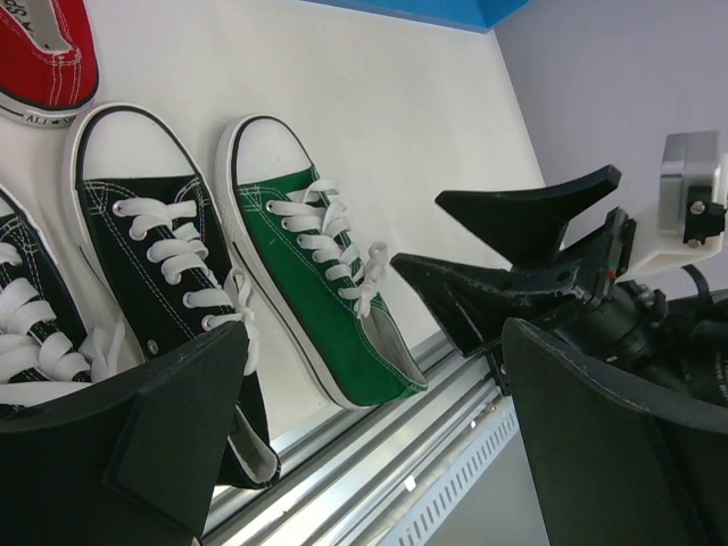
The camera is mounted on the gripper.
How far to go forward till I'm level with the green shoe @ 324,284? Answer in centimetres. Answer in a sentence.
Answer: The forward offset of the green shoe @ 324,284 from the gripper's fingertips along the approach axis is 13.1 centimeters.
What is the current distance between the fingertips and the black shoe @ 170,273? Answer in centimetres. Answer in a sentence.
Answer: The straight-line distance between the gripper tips and the black shoe @ 170,273 is 14.9 centimeters.
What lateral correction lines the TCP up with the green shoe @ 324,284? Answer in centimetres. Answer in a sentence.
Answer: The lateral offset of the green shoe @ 324,284 from the gripper fingertips is 3.7 centimeters left.
